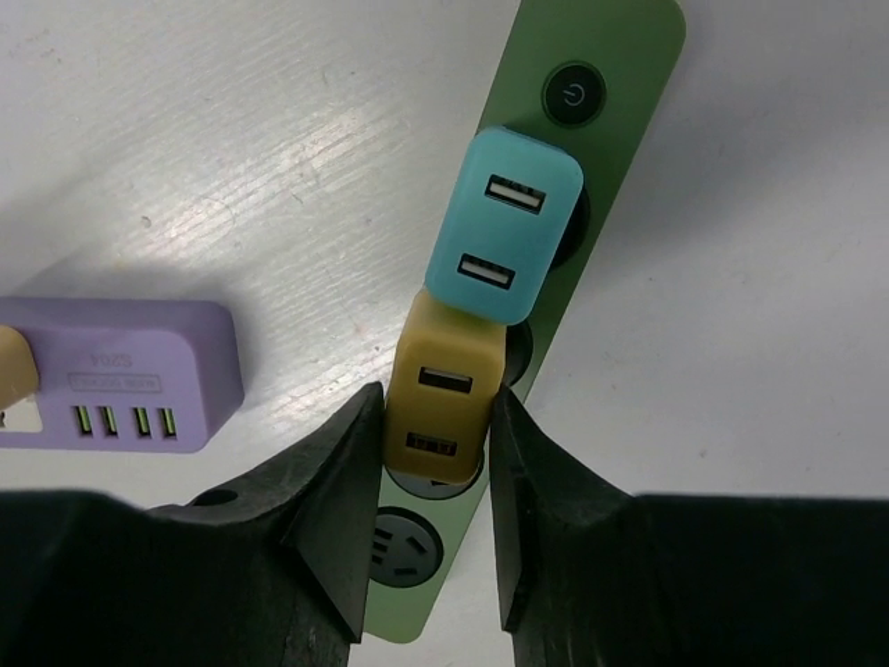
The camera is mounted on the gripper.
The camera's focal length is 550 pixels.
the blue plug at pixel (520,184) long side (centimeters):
4
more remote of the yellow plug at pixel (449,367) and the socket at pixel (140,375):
socket
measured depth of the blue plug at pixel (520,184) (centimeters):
12
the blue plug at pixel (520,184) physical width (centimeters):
3
